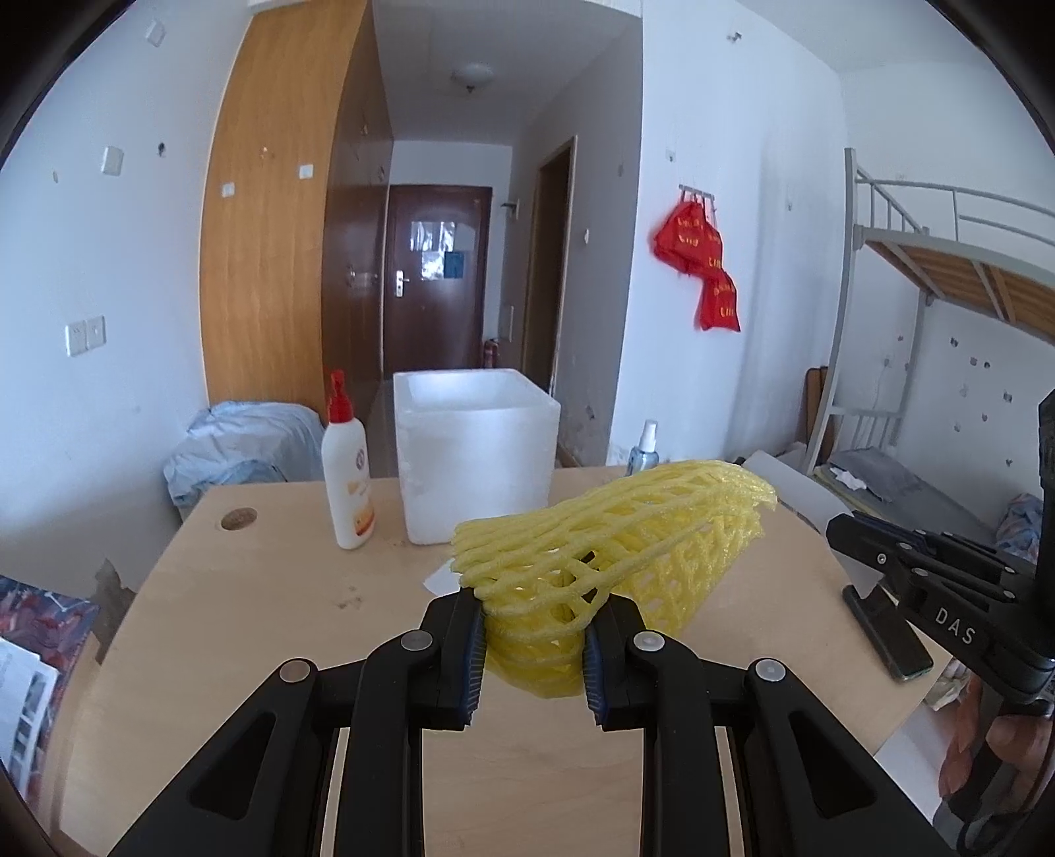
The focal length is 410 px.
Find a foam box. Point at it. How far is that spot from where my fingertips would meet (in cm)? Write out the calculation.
Where the fingertips would meet: pixel (528, 564), depth ≈ 13.1 cm
Foam box: pixel (475, 449), depth ≈ 41.8 cm
Ahead = object depth - fingertip depth = 41.8 - 13.1 = 28.7 cm
Right of the fingertips ≈ -5.6 cm
Down from the fingertips ≈ -4.4 cm
Straight-line distance = √(ahead² + right² + down²) = √(28.7² + (-5.6)² + (-4.4)²) = 29.6 cm
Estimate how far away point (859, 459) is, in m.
1.359
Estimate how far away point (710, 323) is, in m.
1.642
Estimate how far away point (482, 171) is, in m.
3.301
